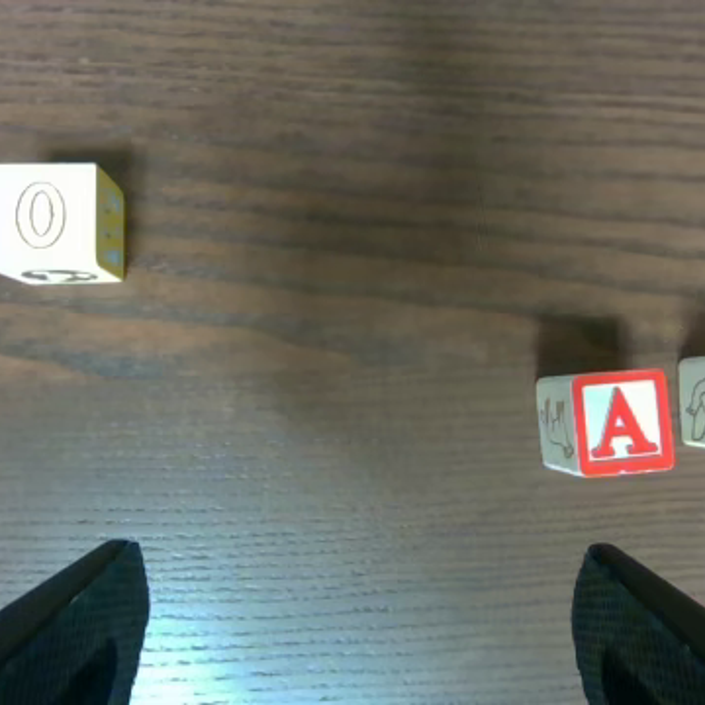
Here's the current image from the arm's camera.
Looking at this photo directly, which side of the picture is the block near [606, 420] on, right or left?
right

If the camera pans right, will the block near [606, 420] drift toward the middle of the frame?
yes

